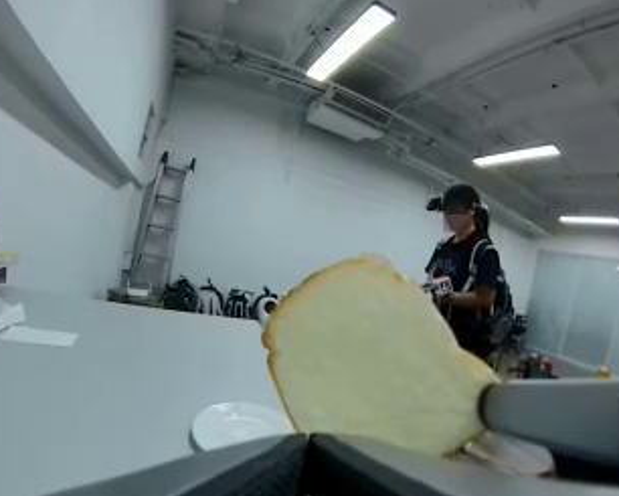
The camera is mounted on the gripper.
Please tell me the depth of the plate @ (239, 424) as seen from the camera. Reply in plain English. The z-distance from the camera to the plate @ (239, 424) is 38.8 cm.
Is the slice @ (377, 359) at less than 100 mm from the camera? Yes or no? No.
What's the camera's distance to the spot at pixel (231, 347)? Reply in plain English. The spot at pixel (231, 347) has a depth from the camera of 71.6 cm.
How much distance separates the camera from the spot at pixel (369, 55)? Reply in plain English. The spot at pixel (369, 55) sits 307.5 cm from the camera.
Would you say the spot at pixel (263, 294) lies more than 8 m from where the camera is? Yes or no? No.
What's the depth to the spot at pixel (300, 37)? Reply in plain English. The camera is separated from the spot at pixel (300, 37) by 274.4 cm.
